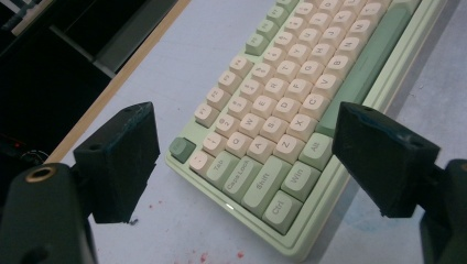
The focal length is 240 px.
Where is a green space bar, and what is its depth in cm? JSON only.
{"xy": [375, 53], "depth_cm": 17.1}
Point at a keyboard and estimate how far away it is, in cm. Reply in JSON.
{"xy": [326, 54], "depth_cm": 19.0}
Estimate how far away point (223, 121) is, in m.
0.200
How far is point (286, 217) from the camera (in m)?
0.145
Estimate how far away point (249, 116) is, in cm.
19.4
